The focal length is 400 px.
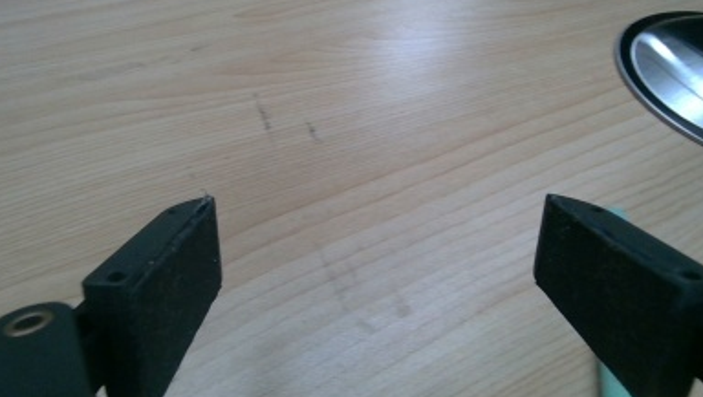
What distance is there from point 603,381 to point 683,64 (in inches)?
8.27

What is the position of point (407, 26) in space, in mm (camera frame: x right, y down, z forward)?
(36, -113, 260)

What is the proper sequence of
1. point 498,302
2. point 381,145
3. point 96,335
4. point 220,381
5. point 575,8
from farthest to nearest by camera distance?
point 575,8 → point 381,145 → point 498,302 → point 220,381 → point 96,335

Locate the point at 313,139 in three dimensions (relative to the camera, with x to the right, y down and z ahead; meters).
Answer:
(-0.019, -0.030, 0.200)

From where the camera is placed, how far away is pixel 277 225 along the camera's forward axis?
17.2cm

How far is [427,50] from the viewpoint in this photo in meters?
0.247

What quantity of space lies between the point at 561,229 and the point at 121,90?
8.83 inches

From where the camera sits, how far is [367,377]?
0.140 m

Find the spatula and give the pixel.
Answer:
(617,386)

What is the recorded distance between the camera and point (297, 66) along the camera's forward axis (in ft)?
0.761

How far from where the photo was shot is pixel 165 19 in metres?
0.253

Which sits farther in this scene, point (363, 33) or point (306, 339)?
point (363, 33)

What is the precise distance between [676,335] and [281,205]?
0.142 metres

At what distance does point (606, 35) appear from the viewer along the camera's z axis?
26.7 cm

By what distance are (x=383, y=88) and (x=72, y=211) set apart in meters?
0.166

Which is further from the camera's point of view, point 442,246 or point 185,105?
point 185,105

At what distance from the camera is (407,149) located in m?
0.201

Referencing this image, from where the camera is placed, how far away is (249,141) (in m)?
0.198
